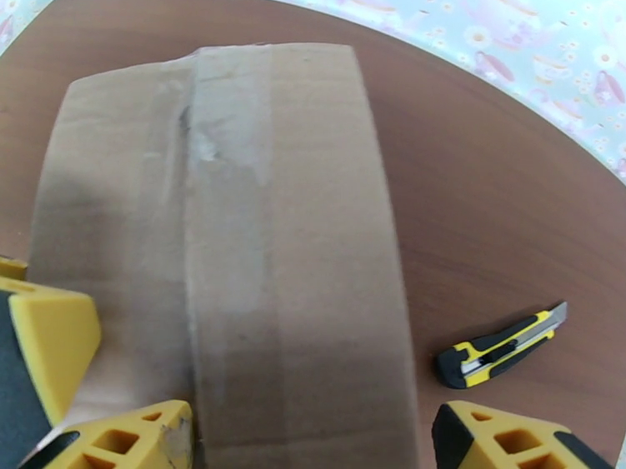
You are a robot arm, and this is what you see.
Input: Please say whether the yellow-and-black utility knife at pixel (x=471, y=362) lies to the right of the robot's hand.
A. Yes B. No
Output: A
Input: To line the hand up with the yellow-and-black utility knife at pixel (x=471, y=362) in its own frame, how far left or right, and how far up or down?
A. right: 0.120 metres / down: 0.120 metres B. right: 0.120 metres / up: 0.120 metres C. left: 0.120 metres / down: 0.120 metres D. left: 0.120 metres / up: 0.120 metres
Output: A
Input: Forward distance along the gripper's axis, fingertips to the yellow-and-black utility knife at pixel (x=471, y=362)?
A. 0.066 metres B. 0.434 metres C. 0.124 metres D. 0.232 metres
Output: C
